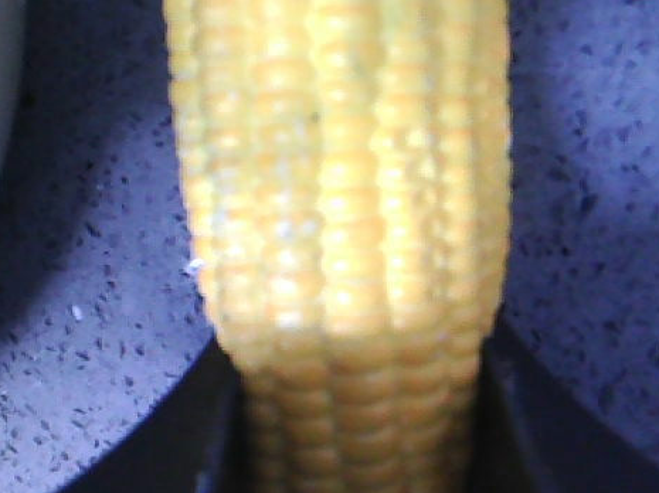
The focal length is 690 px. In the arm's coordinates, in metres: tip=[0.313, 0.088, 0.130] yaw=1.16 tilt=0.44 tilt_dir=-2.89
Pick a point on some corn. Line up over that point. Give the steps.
Corn: at (338, 123)
Spot straight below the gripper: (371, 327)
Offset right in the image ≈ 0.011 m (measured in the arm's xy plane; from this camera angle, the point appears left of the landing spot)
Offset up in the image ≈ 0.037 m
Image right, in the arm's axes = (cos(yaw), sin(yaw)) = (cos(1.16), sin(1.16)) = (0.399, 0.917)
Image up, in the arm's axes = (-sin(yaw), cos(yaw)) = (-0.917, 0.399)
Move = offset right * image right + offset up * image up = 0.011 * (0.399, 0.917) + 0.037 * (-0.917, 0.399) = (-0.030, 0.025) m
Goal = tip + move = (0.313, 0.088) + (-0.030, 0.025) = (0.283, 0.113) m
Length of the move = sqrt((-0.030)^2 + 0.025^2) = 0.039 m
Lined up to begin with (within 0.02 m)? 0.039 >= 0.02, so no
